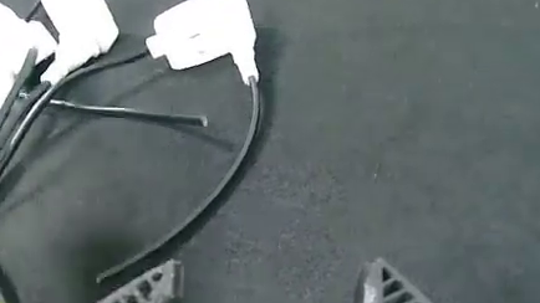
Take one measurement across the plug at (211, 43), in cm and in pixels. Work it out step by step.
Actual size ≈ 4.9 cm
Opposite edges: (168, 62), (254, 26)
Apparent size = sqrt((254 - 168)^2 + (62 - 26)^2) = 93 px
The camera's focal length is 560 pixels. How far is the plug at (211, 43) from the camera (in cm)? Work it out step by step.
Distance from the camera = focal length * actual size / apparent size = 560 * 4.9 / 93 = 29.5 cm
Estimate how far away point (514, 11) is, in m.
0.25
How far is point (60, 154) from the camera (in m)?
0.29
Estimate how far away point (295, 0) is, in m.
0.30
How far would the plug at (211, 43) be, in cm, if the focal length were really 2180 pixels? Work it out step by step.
Distance from the camera = focal length * actual size / apparent size = 2180 * 4.9 / 93 = 114.9 cm
